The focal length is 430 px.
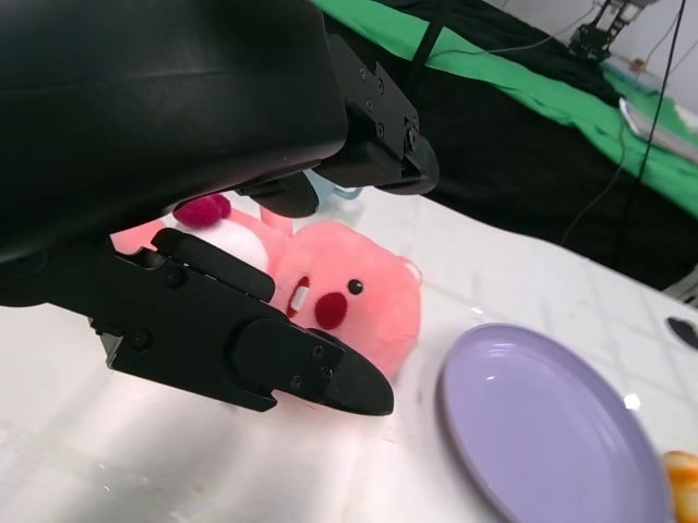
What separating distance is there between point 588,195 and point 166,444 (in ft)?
2.796

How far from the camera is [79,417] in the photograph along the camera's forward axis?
0.249 m

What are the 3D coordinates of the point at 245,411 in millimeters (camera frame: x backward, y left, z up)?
(-290, 73, -101)

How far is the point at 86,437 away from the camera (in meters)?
0.244

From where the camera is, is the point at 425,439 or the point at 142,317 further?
the point at 425,439

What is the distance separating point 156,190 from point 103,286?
0.026 m

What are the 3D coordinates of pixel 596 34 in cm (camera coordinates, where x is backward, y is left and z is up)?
(-112.3, -63.3, 59.8)

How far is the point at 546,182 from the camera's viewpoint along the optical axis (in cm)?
83.6

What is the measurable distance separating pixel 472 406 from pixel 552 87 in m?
0.772

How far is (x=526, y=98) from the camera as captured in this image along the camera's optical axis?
0.774m

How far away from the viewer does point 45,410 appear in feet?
0.805

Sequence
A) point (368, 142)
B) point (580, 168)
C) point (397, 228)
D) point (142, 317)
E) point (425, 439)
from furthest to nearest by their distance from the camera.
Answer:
point (580, 168) > point (397, 228) > point (425, 439) > point (368, 142) > point (142, 317)

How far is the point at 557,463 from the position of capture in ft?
1.164

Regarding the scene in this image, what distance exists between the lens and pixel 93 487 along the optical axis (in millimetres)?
229

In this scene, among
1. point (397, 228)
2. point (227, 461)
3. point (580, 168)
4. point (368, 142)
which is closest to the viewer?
point (368, 142)

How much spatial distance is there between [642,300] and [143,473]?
0.654m

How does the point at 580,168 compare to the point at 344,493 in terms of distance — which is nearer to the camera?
the point at 344,493

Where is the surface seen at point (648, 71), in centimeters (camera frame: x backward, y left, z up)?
(-147.2, -101.0, 65.6)

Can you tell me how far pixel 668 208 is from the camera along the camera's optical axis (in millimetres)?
840

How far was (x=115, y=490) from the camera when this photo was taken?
23.1 centimetres

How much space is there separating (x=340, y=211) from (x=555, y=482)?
0.331 meters

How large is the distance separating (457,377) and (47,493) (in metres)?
0.295

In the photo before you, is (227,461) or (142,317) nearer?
(142,317)
